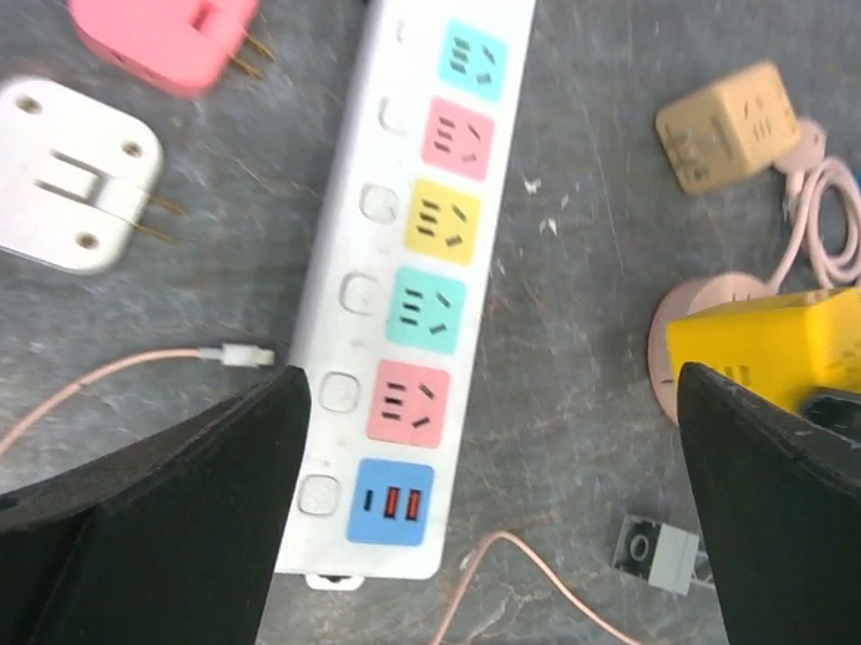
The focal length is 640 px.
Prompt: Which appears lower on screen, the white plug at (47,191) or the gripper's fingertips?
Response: The gripper's fingertips

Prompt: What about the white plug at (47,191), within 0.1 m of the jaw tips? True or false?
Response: False

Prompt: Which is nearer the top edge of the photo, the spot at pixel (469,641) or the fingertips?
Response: The fingertips

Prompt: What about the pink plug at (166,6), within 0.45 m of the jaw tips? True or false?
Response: True

